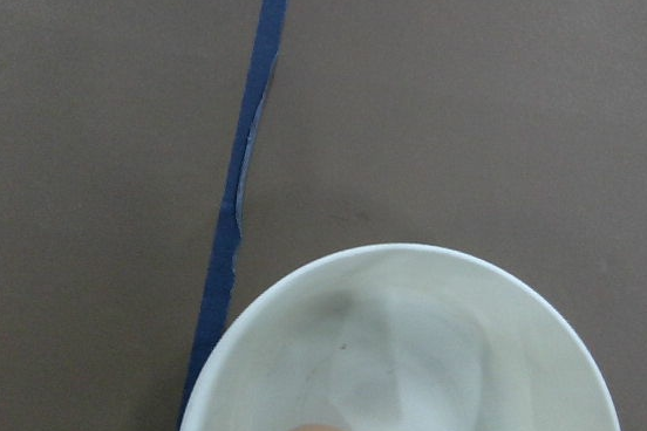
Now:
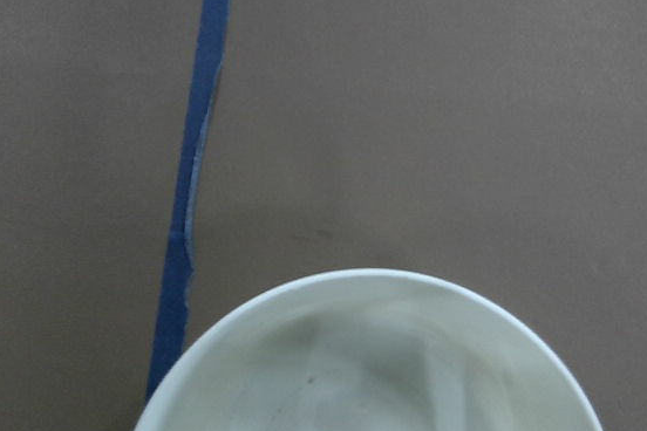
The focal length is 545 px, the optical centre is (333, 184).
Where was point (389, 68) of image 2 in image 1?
[430, 70]
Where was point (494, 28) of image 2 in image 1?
[526, 41]
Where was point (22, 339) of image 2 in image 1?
[80, 291]
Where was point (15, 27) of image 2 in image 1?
[89, 4]
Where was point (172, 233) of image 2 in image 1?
[224, 204]
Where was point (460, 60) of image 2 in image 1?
[493, 67]
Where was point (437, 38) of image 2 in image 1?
[475, 46]
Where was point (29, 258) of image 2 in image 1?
[91, 218]
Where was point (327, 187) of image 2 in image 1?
[367, 174]
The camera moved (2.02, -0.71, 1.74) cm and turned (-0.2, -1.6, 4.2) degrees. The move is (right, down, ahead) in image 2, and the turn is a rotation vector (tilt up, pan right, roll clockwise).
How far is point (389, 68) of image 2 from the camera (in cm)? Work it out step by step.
Match in image 1: (430, 70)
Lens distortion: small
With the camera's turn undone = (430, 70) rotated by (0.2, 1.6, -4.2) degrees = (437, 60)
Shift in x = 437 − 389 = 48 px
Pixels from centre = 437 − 333 = 104 px
Depth = (focal length × move right − pixels from centre × move ahead) ÷ shift = (545 × 2.02 − 104 × 1.74) ÷ 48 = (1100.9 − 180.96) ÷ 48 = 919.94 ÷ 48 = 19.2 cm
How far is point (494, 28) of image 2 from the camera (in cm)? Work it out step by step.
Match in image 1: (526, 41)
Lens distortion: small
With the camera's turn undone = (526, 41) rotated by (0.2, 1.6, -4.2) degrees = (532, 23)
Shift in x = 532 − 494 = 38 px
Pixels from centre = 532 − 333 = 199 px
Depth = (focal length × move right − pixels from centre × move ahead) ÷ shift = (545 × 2.02 − 199 × 1.74) ÷ 38 = (1100.9 − 346.26) ÷ 38 = 754.64 ÷ 38 = 19.9 cm
